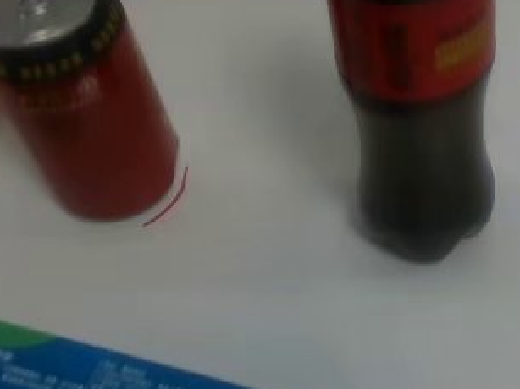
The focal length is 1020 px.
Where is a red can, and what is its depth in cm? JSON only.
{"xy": [60, 58], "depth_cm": 40.5}
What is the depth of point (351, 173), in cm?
50.6
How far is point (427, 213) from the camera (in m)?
0.441
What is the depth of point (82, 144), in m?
0.441
